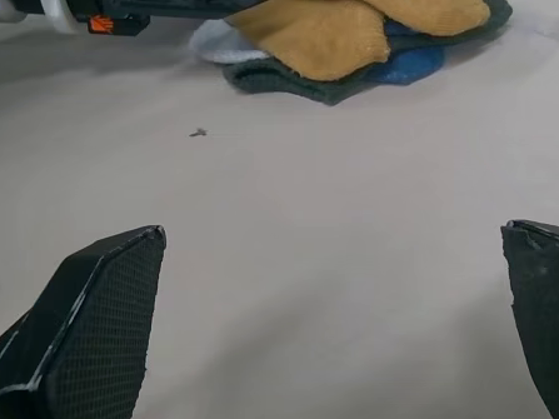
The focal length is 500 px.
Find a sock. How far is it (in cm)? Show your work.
Pixel: (216, 43)
Edge pixels: (216, 63), (240, 33)
Apparent size = √((240 − 216)² + (63 − 33)²) = 38 px
Actual size ≈ 2.4 cm
Distance = focal length × actual size / apparent size = 500 × 2.4 / 38 = 31.6 cm
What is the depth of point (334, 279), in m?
0.172
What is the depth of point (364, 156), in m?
0.224
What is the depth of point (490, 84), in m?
0.259
